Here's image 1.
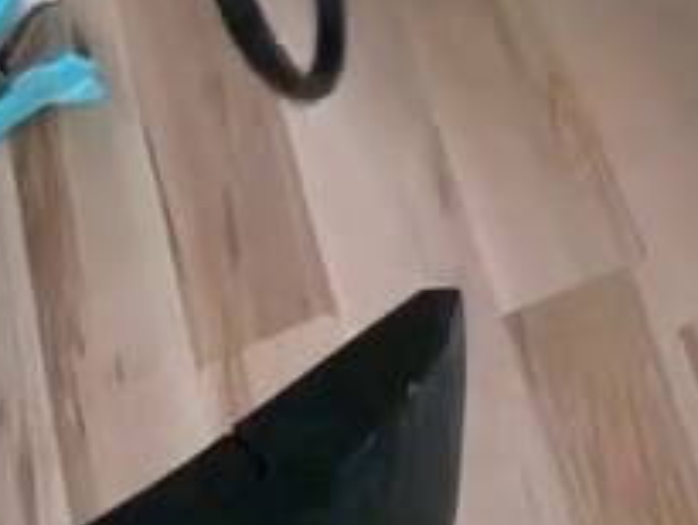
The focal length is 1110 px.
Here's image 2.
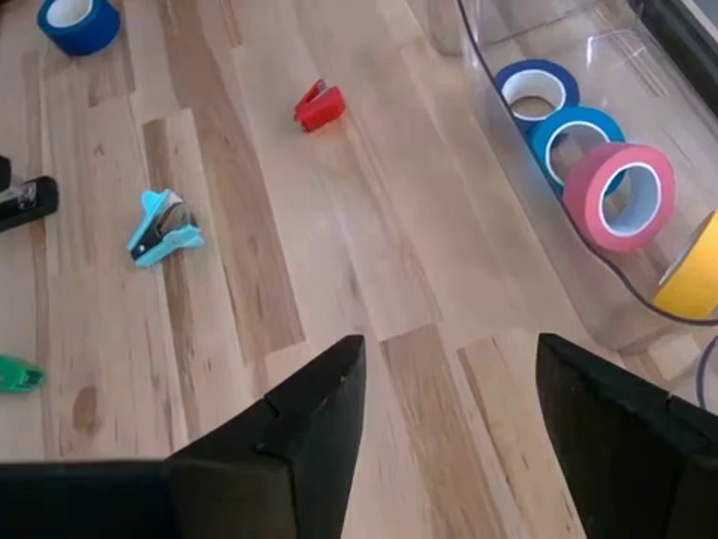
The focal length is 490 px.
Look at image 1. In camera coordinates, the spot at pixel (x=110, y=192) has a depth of three hundred sixty-five millimetres.
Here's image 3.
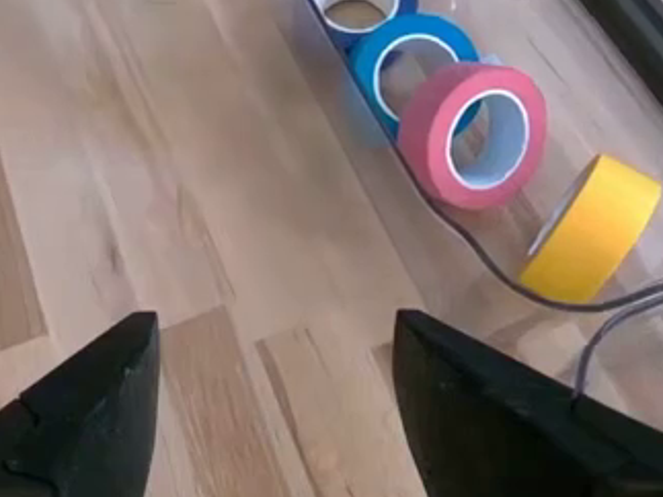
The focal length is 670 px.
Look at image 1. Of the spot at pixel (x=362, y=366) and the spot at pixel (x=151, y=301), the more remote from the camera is the spot at pixel (x=151, y=301).
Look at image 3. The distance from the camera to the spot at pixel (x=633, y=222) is two hundred sixty-six millimetres.
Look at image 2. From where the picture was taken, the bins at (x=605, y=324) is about two hundred eighty-three millimetres away.
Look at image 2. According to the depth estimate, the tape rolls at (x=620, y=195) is two hundred eighty-five millimetres from the camera.
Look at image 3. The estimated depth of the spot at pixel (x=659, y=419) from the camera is three hundred five millimetres.
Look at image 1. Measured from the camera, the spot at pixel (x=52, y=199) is three hundred seventy-one millimetres away.
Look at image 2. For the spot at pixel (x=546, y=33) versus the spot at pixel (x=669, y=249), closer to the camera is the spot at pixel (x=669, y=249).
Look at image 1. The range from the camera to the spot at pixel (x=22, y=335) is three hundred sixty millimetres.
